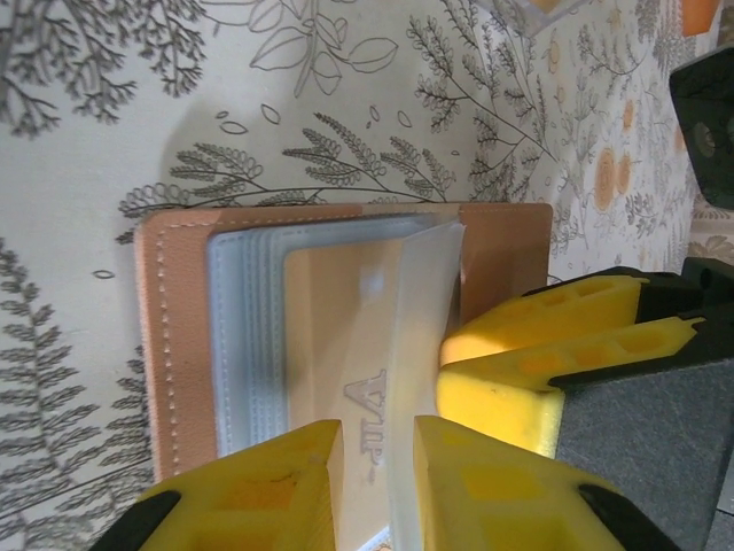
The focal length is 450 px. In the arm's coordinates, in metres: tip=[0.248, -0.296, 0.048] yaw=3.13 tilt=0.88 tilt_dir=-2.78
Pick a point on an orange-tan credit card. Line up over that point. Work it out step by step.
Orange-tan credit card: at (327, 333)
Going straight down, the gripper lands at: (317, 412)
Offset right in the picture ≈ 0.004 m
Offset up in the picture ≈ 0.019 m
Picture right, in the arm's axes = (cos(yaw), sin(yaw)) = (cos(3.13), sin(3.13)) = (-1.000, 0.012)
Picture up, in the arm's axes = (-sin(yaw), cos(yaw)) = (-0.012, -1.000)
Move = offset right × picture right + offset up × picture up = 0.004 × (-1.000, 0.012) + 0.019 × (-0.012, -1.000) = (-0.004, -0.019) m
New position = tip + move = (0.248, -0.296) + (-0.004, -0.019) = (0.244, -0.315) m
Distance to move = √((-0.004)² + (-0.019)²) = 0.019 m
Lined up already (within 0.02 m)? 0.019 < 0.02, so yes
